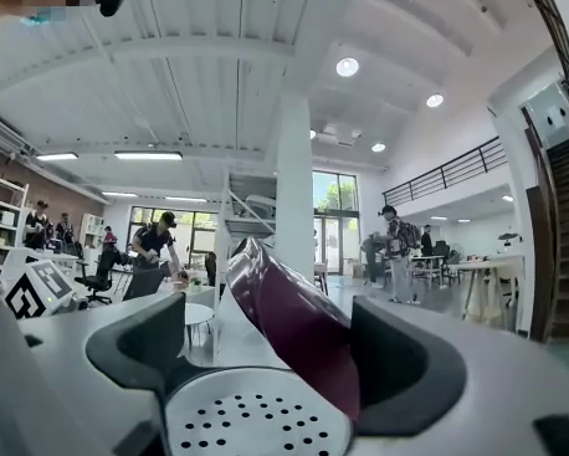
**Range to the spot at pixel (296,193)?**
Roughly 4.7 ft from the viewpoint.

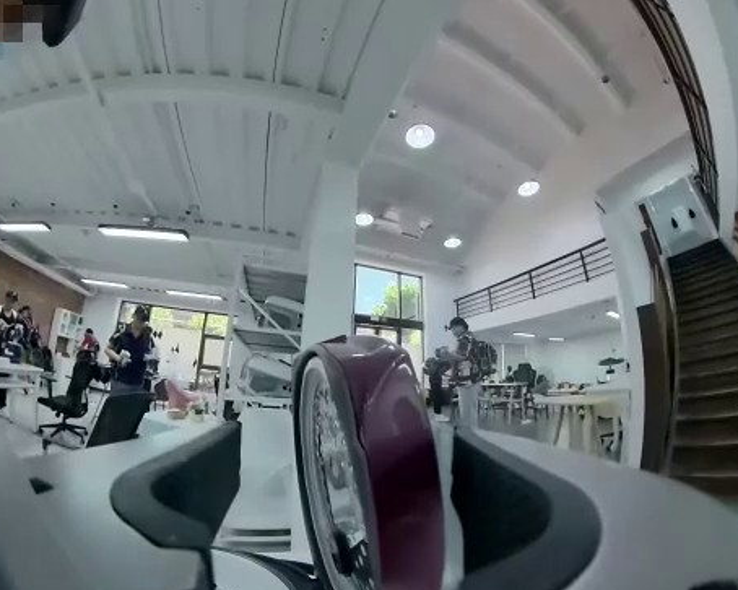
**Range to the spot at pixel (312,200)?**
Roughly 8.1 ft from the viewpoint.

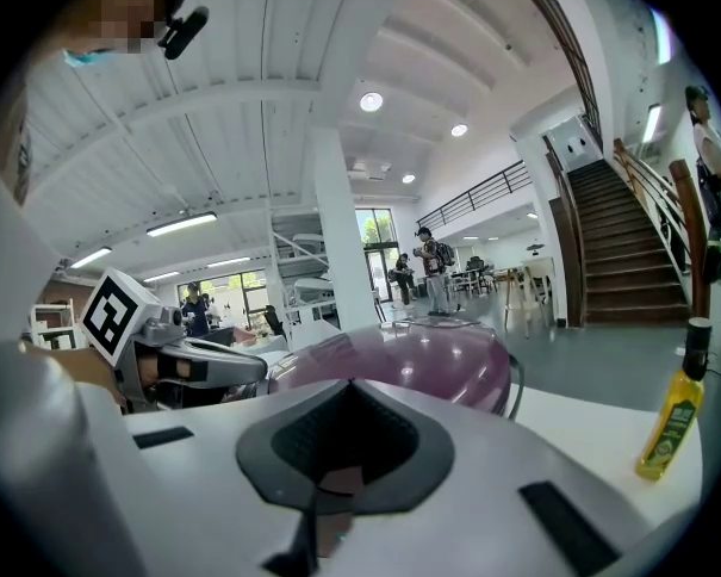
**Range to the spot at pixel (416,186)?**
Roughly 24.8 ft from the viewpoint.

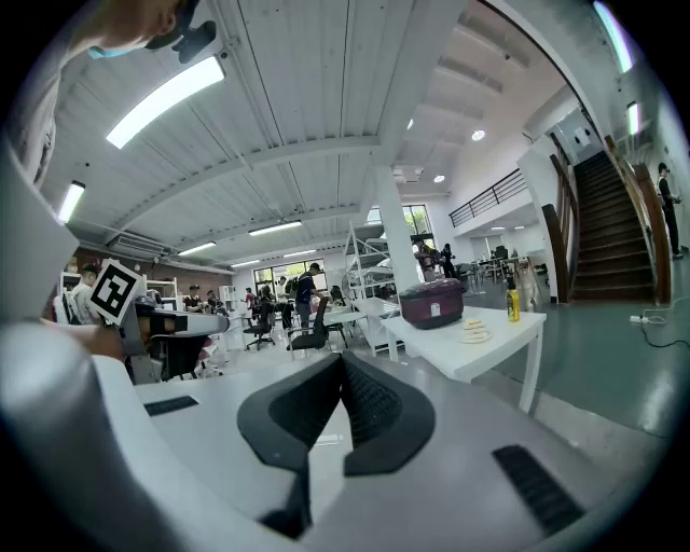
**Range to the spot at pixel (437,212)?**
Roughly 24.3 ft from the viewpoint.

